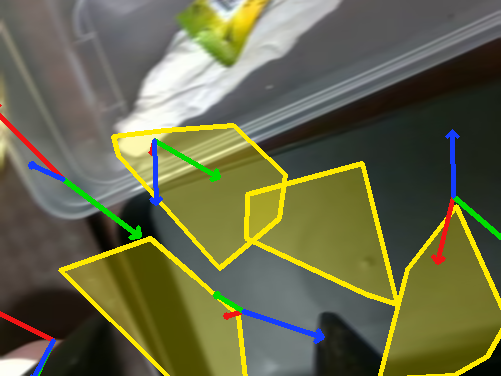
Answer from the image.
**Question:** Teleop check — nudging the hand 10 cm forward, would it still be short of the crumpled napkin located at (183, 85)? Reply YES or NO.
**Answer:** YES

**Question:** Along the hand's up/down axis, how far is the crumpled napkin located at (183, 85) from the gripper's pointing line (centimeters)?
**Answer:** 1.1 cm up

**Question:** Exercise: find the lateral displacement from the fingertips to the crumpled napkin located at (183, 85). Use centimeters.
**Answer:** 1.6 cm left

